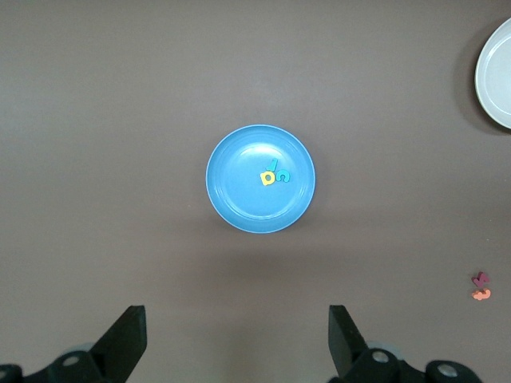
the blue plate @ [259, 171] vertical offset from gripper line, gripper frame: Up: 7 centimetres.
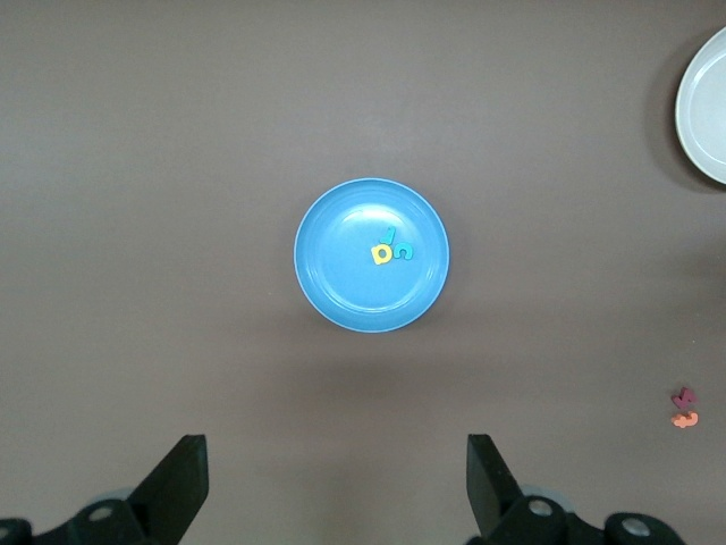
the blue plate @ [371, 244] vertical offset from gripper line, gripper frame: Up: 7 centimetres.
